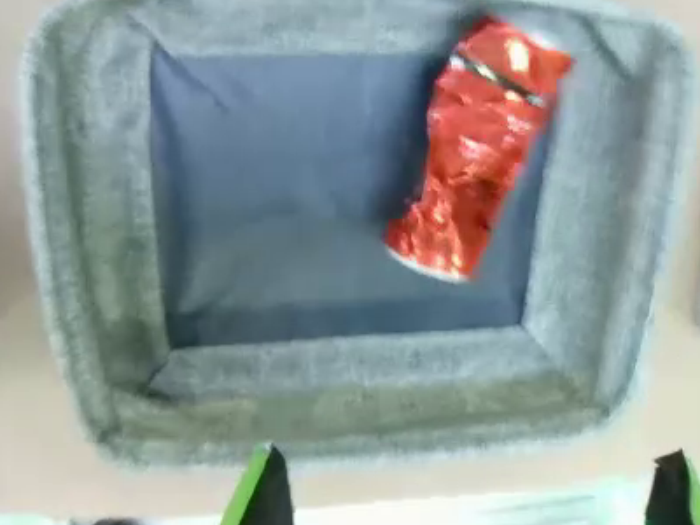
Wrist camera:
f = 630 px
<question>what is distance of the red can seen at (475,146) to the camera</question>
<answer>28.2 cm, roughly.</answer>
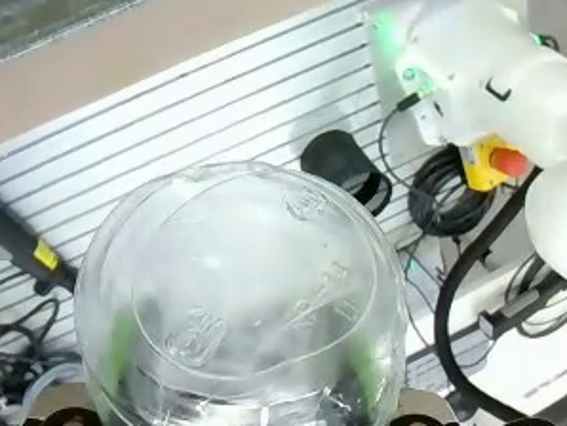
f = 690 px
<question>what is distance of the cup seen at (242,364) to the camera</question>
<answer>10.5 cm, roughly.</answer>
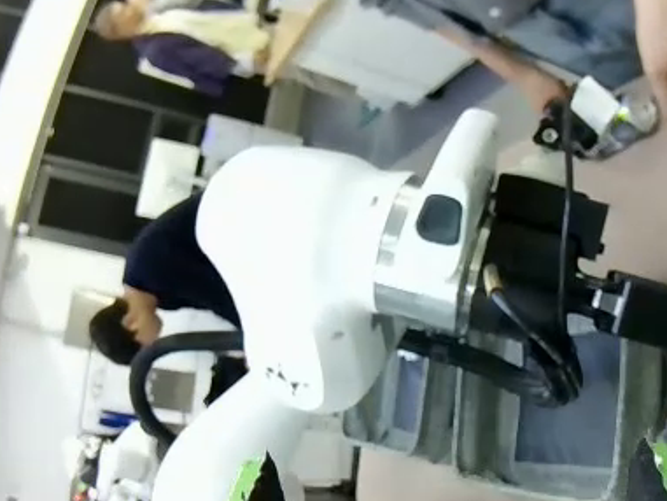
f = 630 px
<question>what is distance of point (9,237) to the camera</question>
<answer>553.9 cm, roughly.</answer>
